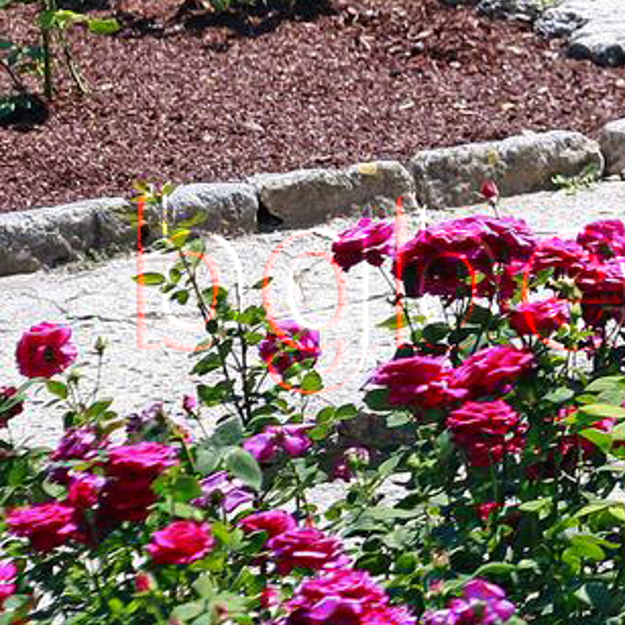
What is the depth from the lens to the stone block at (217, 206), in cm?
1053.9
